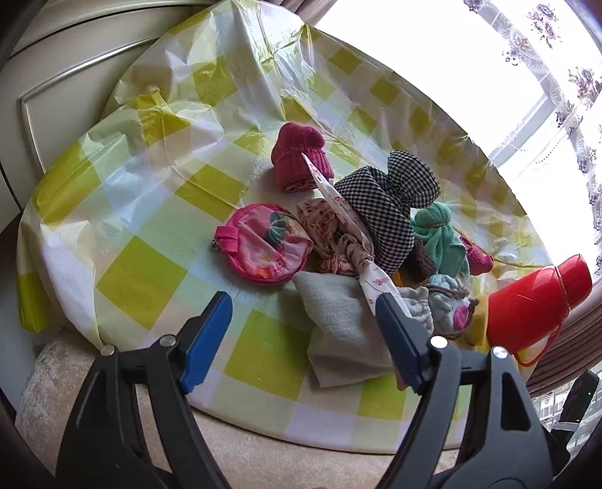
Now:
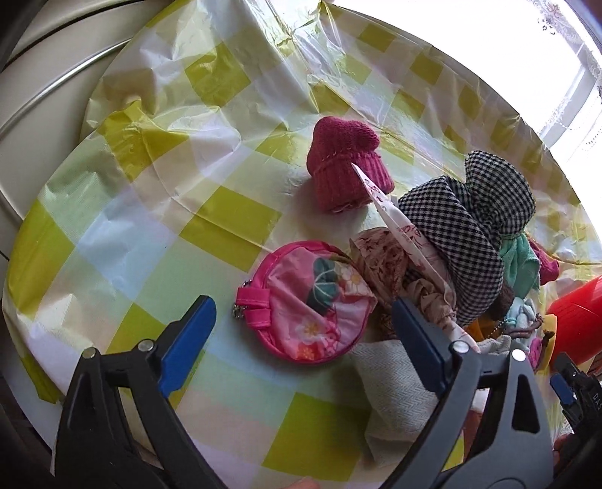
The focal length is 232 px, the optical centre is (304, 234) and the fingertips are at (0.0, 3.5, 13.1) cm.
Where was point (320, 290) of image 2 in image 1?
[274, 230]
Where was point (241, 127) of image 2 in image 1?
[225, 124]
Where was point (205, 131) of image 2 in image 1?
[200, 122]
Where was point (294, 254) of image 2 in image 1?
[257, 209]
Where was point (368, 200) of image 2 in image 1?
[312, 182]
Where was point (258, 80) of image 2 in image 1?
[243, 89]
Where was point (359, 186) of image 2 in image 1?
[306, 169]
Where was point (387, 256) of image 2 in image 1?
[323, 218]
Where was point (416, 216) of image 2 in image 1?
[345, 192]
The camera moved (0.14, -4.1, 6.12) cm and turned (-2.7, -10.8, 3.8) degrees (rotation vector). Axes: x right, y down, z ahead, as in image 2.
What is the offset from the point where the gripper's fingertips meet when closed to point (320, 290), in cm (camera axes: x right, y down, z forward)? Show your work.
Match in image 1: (274, 230)
Lens distortion: small
With the camera's turn undone = (274, 230) rotated by (2.7, 10.8, -3.8) degrees = (317, 220)
Parallax in y = 220 - 290 = -70 px
Pixels from centre = 220 - 234 = -14 px
Depth = (focal length × move down - pixels from centre × move ahead) / parallax = (232 × (-4.1) - (-14) × 6.12) / (-70) = (-951.2 - (-85.68)) / (-70) = -865.52 / (-70) = 12.4 cm
Right of the camera = (x - centre x) × depth / focal length = (320 - 304) × 12.4 / 232 = 0.9 cm
Down from the camera = (y - centre y) × depth / focal length = (290 - 234) × 12.4 / 232 = 3.0 cm
Offset = (right, down, depth) - fingertips = (0.9, 3.0, 12.4) - (0.0, 3.5, 13.1) = (0.9, -0.5, -0.7) cm
Between the fingers? yes
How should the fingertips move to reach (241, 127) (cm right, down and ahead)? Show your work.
Match in image 1: (225, 124)
Lens distortion: too large to triangulate
Depth ≈ 20.5 cm
Right of the camera ≈ -6.1 cm
Down from the camera ≈ -10.5 cm
Offset = (right, down, depth) - fingertips = (-6.1, -10.5, 20.5) - (0.0, 3.5, 13.1) = (-6.1, -14.0, 7.4) cm
Between the fingers? no
